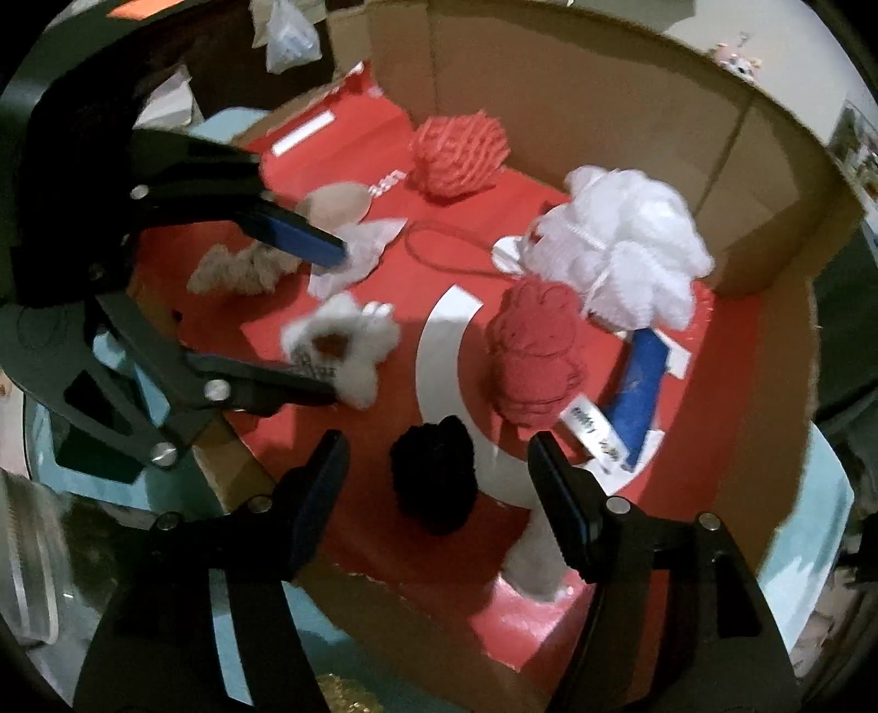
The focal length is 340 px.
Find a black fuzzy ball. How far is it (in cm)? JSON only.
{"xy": [433, 471], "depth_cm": 10.9}
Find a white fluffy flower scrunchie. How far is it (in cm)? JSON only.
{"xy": [351, 345], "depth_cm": 14.8}
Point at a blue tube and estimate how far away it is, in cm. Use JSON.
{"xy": [639, 384], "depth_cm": 13.2}
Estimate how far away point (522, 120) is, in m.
0.182
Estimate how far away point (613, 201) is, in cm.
12.5
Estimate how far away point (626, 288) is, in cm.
12.9
